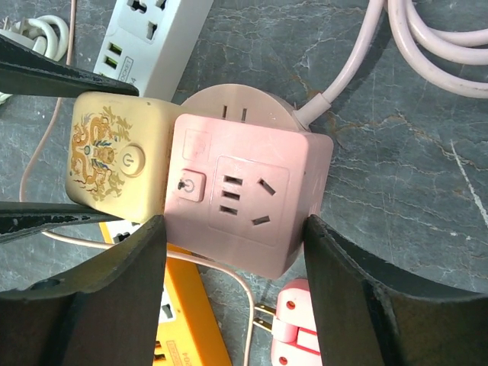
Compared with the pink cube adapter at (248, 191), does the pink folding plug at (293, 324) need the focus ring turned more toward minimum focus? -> no
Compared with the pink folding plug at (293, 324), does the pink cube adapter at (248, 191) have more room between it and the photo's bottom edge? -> yes
